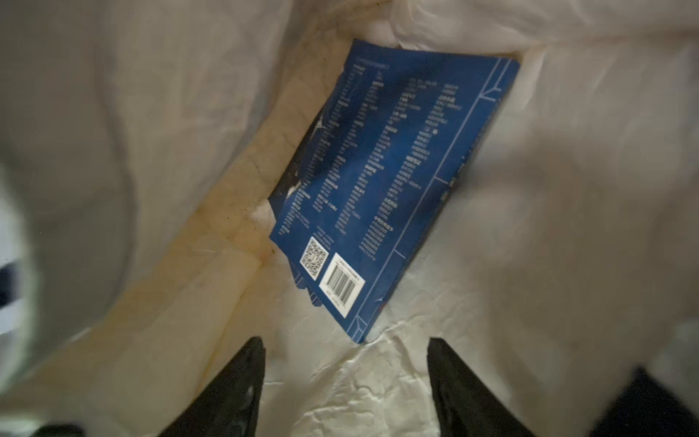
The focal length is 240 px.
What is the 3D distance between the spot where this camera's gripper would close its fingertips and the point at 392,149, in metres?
0.125

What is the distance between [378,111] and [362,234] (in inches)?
3.41

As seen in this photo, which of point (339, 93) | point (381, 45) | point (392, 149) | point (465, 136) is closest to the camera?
point (465, 136)

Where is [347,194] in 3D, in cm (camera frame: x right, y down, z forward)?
(0.1, -1.4, 19.1)

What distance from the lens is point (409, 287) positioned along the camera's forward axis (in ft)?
0.563

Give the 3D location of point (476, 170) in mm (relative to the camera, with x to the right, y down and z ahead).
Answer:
(80, -24, 149)

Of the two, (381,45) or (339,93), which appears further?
(339,93)

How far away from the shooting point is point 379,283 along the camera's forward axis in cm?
17.2

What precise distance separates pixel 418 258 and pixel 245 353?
12.2 cm

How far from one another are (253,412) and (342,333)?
0.373ft

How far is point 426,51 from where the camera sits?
0.160 meters

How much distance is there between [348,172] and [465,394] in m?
0.150

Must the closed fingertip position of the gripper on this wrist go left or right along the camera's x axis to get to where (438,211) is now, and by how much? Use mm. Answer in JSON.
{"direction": "right", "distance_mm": 59}

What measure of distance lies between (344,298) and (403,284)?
4.5 centimetres

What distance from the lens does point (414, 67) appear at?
0.552 ft

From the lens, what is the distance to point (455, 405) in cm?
7.3

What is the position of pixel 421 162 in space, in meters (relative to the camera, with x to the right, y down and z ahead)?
(0.049, -0.032, 0.160)

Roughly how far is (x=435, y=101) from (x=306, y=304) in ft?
0.582

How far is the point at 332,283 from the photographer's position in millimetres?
191

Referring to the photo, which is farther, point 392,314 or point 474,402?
point 392,314

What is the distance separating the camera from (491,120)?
0.141m

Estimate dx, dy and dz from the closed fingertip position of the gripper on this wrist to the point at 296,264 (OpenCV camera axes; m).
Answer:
(-0.044, -0.009, 0.118)

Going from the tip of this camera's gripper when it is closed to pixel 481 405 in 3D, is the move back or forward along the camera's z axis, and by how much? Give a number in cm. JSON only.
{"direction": "back", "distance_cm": 3.1}

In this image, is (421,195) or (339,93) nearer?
(421,195)

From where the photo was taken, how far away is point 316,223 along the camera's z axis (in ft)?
0.674

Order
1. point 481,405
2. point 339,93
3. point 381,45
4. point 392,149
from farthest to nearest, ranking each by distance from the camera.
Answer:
point 339,93, point 381,45, point 392,149, point 481,405

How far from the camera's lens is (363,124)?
190mm
